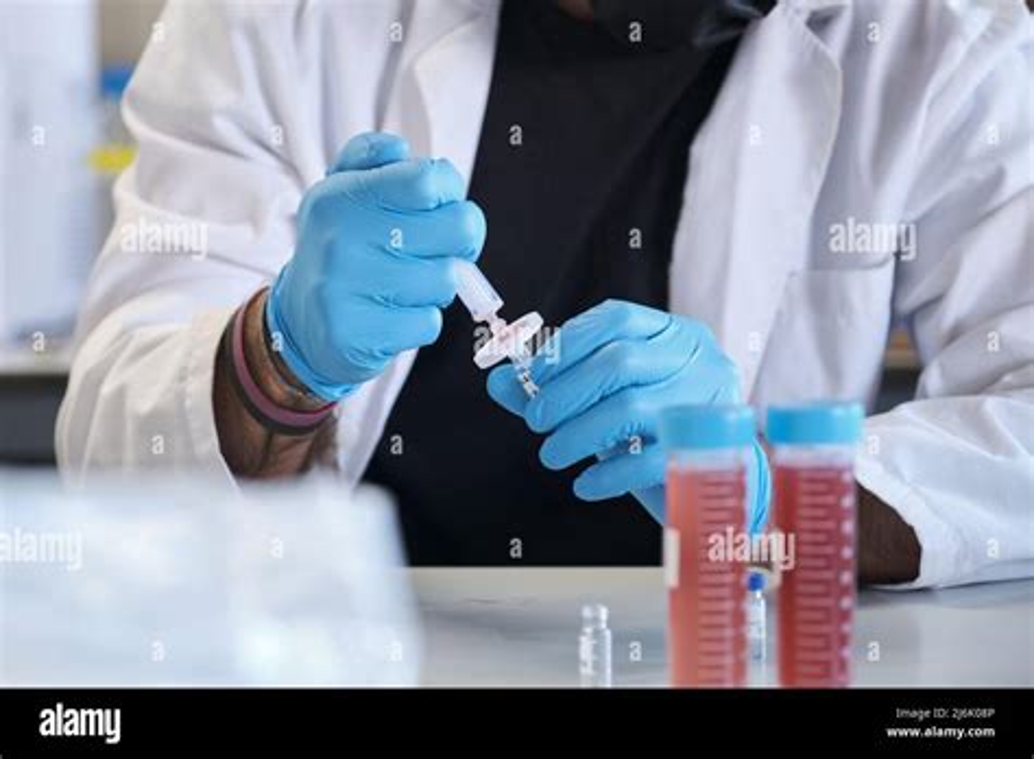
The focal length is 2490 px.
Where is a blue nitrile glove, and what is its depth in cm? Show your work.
Position in the image: (622, 398)
Opposite edges: (498, 367), (760, 446)
Apparent span = √((760 − 498)² + (446 − 367)²) = 274 px
True span ≈ 11.7 cm
Distance from the camera = focal length × true span ÷ apparent span = 2490 × 11.7 ÷ 274 = 106.3 cm
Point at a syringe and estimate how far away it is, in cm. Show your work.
Position in the image: (498, 326)
Opposite edges: (459, 260), (537, 391)
Apparent span = √((537 − 459)² + (391 − 260)²) = 152 px
True span ≈ 6.4 cm
Distance from the camera = focal length × true span ÷ apparent span = 2490 × 6.4 ÷ 152 = 104.8 cm
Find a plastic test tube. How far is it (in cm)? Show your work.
Position in the image: (816, 539)
Opposite edges: (814, 404), (816, 685)
Apparent span = √((816 − 814)² + (685 − 404)²) = 281 px
True span ≈ 10.0 cm
Distance from the camera = focal length × true span ÷ apparent span = 2490 × 10.0 ÷ 281 = 88.6 cm
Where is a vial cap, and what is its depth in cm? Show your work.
Position in the image: (814, 424)
Opposite edges: (766, 426), (862, 419)
Apparent span = √((862 − 766)² + (426 − 419)²) = 96 px
True span ≈ 3.4 cm
Distance from the camera = focal length × true span ÷ apparent span = 2490 × 3.4 ÷ 96 = 88.2 cm
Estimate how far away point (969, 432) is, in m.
1.219
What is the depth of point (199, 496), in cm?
127.4
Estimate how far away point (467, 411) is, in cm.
137.0
